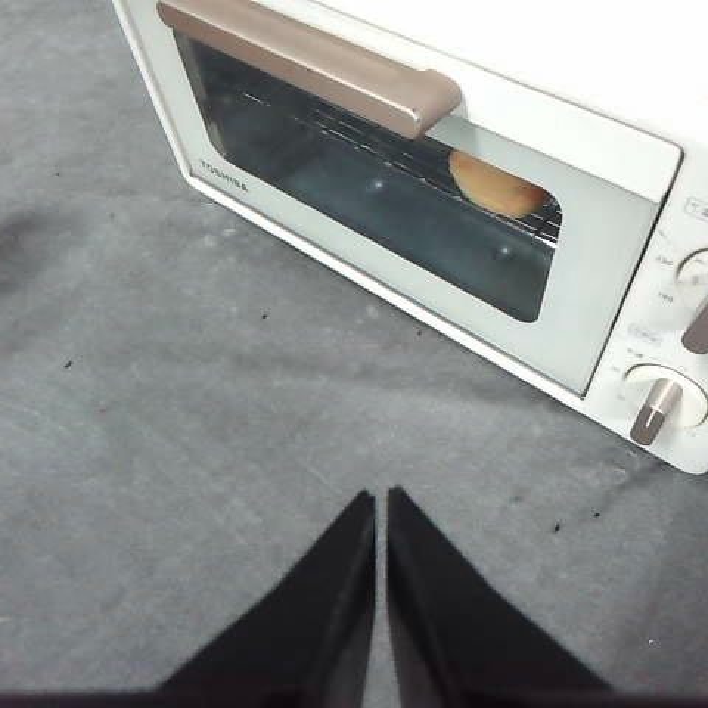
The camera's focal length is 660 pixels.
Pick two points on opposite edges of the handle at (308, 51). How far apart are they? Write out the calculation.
True size ≈ 2.4 cm
Opposite edges: (296, 85), (317, 30)
Size in pixels = √((317 − 296)² + (85 − 30)²) = 59 px
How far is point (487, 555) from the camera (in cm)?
33.9
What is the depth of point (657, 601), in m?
0.322
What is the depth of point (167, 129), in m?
0.431
